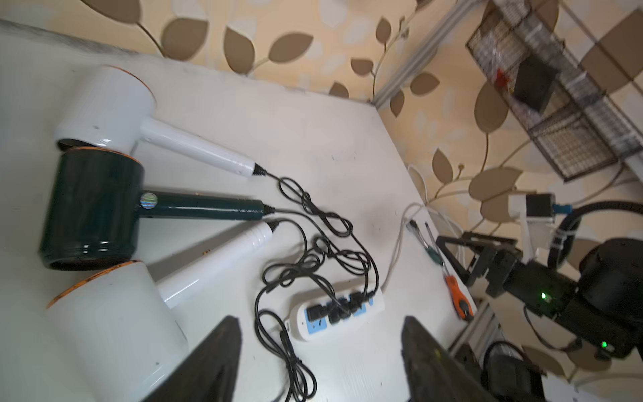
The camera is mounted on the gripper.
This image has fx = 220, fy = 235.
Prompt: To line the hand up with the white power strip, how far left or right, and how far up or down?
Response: Left: 0.020 metres and down: 0.225 metres.

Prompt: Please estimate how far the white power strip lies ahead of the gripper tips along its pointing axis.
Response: 0.154 metres.

